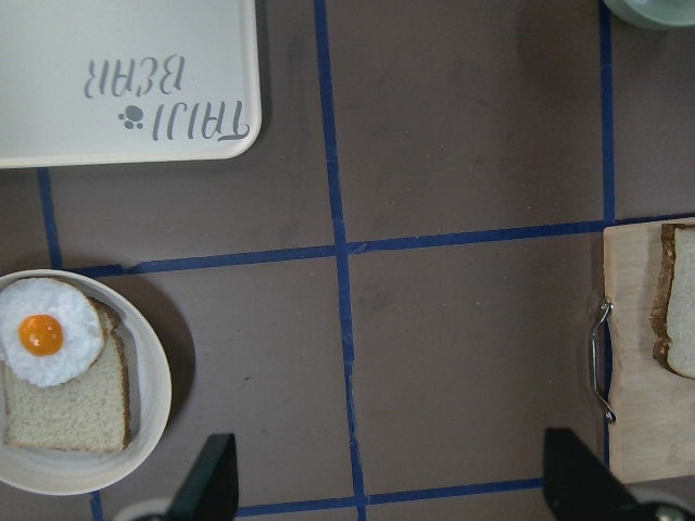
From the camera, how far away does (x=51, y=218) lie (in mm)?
434

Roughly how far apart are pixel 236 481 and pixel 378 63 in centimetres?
36.3

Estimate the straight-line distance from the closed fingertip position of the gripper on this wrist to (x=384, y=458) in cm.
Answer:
34.0

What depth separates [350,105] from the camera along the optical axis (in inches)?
16.79

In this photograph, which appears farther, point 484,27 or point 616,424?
point 616,424

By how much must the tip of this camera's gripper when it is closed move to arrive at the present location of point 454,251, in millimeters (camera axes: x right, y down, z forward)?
(81, -66, 287)

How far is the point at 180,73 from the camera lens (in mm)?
417

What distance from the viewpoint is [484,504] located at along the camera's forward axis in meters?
0.484

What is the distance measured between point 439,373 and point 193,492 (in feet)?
1.221

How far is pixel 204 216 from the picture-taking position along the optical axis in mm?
437

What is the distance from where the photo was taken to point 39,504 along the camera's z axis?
1.549 ft

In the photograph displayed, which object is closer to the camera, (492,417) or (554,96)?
(554,96)

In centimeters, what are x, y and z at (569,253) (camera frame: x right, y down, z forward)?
(19.6, -0.6, 45.0)

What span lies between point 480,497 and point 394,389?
5.45 inches

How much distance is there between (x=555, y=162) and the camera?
1.437 feet

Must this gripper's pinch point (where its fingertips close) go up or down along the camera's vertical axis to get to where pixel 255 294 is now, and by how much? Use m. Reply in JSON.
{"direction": "up", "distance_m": 0.027}

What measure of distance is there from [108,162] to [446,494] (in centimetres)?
42.7

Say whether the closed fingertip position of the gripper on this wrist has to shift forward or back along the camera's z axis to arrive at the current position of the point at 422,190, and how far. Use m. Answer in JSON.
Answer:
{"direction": "forward", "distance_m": 0.279}

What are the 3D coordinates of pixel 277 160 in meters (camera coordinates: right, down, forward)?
(-0.062, -0.086, 0.431)

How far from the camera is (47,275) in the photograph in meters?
0.417

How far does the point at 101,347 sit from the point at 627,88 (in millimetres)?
498

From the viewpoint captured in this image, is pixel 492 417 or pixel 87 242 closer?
pixel 87 242

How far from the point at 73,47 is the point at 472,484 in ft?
1.717

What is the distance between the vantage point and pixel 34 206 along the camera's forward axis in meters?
0.432

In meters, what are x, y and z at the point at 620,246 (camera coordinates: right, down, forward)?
(0.234, -0.012, 0.436)
